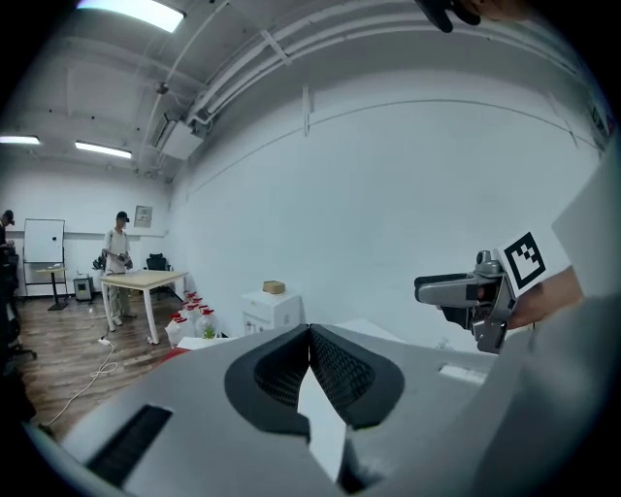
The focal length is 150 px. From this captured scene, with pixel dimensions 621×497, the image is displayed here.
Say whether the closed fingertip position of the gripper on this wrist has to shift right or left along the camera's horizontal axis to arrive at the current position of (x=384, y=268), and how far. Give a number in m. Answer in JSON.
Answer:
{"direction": "right", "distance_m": 0.407}

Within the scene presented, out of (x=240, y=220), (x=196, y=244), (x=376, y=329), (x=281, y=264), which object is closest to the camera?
(x=376, y=329)

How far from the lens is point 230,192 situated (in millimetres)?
1492

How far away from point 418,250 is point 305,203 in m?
0.777

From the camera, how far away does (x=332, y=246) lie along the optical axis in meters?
0.918

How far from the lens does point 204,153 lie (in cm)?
205.8

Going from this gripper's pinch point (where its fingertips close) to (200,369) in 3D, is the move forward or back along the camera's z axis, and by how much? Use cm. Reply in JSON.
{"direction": "back", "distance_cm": 6.0}

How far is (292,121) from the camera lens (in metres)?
1.095

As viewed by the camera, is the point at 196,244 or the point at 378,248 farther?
the point at 196,244

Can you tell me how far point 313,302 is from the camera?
97.9cm

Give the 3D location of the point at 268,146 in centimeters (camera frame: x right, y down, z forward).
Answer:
(-40.9, -100.7, 122.3)

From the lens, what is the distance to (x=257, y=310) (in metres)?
0.819

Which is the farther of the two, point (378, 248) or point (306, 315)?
point (306, 315)

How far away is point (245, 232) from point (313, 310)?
94.6 cm

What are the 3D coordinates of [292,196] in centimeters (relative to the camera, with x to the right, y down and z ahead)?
(-13.6, -40.3, 107.0)

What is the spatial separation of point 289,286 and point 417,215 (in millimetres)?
957

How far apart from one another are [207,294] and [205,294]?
0.254 feet

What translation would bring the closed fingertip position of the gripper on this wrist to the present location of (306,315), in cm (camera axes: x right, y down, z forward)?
(-3.9, 42.7, 89.8)

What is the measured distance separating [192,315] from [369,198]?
2008 mm

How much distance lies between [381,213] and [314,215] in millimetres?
428

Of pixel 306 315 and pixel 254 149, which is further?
pixel 254 149

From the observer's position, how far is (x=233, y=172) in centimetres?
149.1

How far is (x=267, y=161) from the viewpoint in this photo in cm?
121.9

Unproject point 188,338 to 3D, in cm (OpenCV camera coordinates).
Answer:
(-52.7, 38.4, 46.9)

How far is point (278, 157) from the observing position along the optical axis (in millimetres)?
1151

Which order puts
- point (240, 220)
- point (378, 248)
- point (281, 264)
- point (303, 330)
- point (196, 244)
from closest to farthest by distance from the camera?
point (303, 330) → point (378, 248) → point (281, 264) → point (240, 220) → point (196, 244)

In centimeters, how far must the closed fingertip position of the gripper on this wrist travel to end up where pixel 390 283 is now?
78.8
